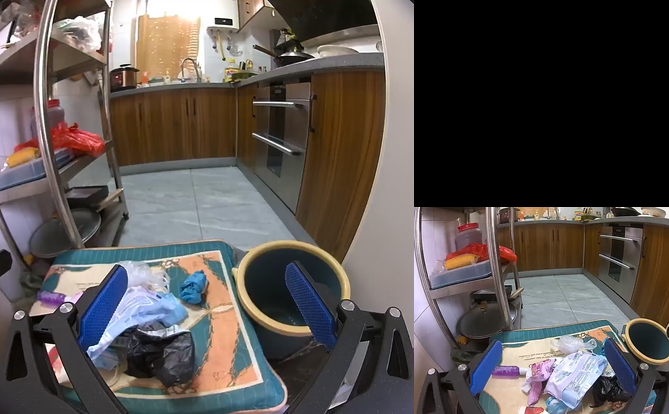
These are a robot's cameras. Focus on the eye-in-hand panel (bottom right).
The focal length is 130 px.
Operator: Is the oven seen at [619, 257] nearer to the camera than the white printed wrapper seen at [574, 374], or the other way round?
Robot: the white printed wrapper
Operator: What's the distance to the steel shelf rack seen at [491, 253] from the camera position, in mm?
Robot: approx. 345 mm
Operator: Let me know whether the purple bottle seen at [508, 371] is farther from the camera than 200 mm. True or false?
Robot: true
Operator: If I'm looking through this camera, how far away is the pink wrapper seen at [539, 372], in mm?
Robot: approx. 292 mm
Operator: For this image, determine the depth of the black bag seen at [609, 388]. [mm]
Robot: approx. 223 mm
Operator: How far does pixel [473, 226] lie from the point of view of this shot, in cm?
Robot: approx. 55.9 cm
